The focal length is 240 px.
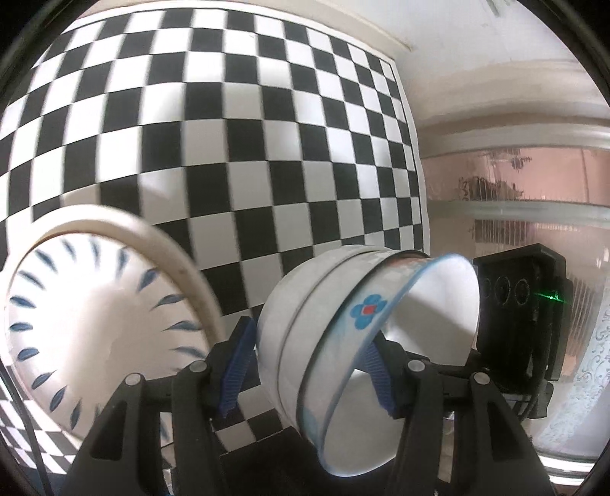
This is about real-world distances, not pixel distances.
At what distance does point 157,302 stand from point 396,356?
145 millimetres

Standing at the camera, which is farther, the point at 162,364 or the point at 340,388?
the point at 162,364

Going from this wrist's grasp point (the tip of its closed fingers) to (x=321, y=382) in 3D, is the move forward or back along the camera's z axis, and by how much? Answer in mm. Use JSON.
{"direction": "back", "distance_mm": 56}

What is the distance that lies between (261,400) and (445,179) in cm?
50.8

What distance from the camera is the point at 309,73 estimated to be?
0.704ft

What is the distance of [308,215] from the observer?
0.763 feet

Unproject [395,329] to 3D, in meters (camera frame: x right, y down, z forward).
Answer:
(0.064, 0.049, 0.153)

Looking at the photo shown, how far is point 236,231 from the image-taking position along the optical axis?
19.3 centimetres

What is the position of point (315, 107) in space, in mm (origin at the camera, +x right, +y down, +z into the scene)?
(12, -174, 224)

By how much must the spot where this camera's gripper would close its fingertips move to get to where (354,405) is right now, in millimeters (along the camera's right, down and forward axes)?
(33, 61, 2)

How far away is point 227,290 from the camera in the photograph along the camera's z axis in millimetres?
194

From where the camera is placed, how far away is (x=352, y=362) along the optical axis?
2.72 inches

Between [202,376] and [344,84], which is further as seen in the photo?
[344,84]

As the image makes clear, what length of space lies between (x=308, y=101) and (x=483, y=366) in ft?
0.988

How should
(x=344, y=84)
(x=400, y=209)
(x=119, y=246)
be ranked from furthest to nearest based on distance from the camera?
(x=400, y=209) → (x=344, y=84) → (x=119, y=246)

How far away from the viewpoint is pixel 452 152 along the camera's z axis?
0.371m

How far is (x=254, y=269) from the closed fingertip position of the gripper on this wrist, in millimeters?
92

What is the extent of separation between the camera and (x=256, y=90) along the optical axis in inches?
7.26

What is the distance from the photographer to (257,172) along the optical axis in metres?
0.198

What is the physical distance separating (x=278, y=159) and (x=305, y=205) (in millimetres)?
53

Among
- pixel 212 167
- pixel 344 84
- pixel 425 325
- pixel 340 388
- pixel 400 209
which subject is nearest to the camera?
pixel 340 388

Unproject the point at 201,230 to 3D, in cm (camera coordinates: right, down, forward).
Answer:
(-8.4, -2.5, 17.7)

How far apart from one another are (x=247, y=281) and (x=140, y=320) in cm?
9.9

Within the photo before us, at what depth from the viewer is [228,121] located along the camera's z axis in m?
0.176

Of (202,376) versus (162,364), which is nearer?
(202,376)

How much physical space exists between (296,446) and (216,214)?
29.2 cm

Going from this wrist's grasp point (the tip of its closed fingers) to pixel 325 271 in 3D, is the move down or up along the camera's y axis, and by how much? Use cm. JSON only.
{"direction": "up", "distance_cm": 3.0}
